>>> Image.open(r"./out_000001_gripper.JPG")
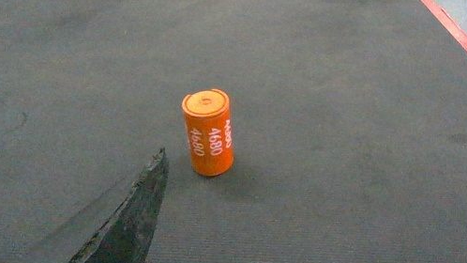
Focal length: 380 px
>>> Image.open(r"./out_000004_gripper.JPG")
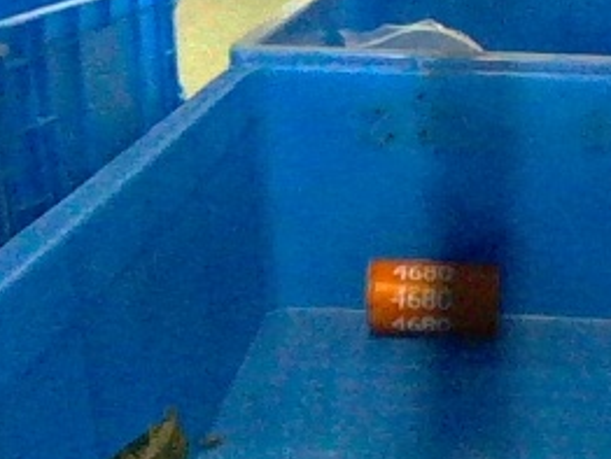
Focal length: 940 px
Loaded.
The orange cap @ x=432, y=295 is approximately 0.042 m in width.
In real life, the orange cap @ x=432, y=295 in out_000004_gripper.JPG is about 0.077 m long.
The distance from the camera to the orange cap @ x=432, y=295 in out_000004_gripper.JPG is 0.539 m.
